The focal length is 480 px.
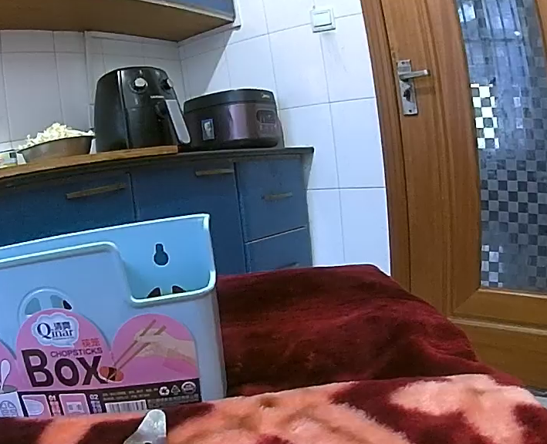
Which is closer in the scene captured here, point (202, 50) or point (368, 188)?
point (368, 188)

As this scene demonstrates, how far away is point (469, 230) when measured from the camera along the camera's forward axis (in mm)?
1401

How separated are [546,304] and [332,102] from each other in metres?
0.94

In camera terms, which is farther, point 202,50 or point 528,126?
point 202,50

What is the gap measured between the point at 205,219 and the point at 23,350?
0.14 meters

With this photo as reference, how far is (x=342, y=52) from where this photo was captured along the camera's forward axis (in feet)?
5.03

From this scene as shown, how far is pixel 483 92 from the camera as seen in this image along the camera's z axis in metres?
1.32

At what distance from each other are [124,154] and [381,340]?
0.79 meters

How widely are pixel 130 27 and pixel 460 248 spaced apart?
1335mm

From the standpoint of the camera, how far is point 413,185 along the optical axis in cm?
147.6

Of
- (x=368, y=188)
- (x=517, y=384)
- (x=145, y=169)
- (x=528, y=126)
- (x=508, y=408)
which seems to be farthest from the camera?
(x=368, y=188)

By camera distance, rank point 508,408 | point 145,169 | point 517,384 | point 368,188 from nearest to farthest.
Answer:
point 508,408, point 517,384, point 145,169, point 368,188

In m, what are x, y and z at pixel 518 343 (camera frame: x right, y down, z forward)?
(0.791, 0.337, 1.337)

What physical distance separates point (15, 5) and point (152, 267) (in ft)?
3.92

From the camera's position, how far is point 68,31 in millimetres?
1435

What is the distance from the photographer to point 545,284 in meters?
1.29

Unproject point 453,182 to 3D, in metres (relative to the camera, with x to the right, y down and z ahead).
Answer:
(0.558, -0.146, 1.409)

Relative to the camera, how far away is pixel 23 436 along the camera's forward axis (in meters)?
0.23

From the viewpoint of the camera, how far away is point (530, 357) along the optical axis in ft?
4.31

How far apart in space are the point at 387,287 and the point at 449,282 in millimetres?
1093

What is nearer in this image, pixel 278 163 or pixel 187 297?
pixel 187 297

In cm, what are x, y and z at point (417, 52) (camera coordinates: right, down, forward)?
(45.9, -55.8, 139.8)

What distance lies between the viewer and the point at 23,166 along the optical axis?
2.535ft
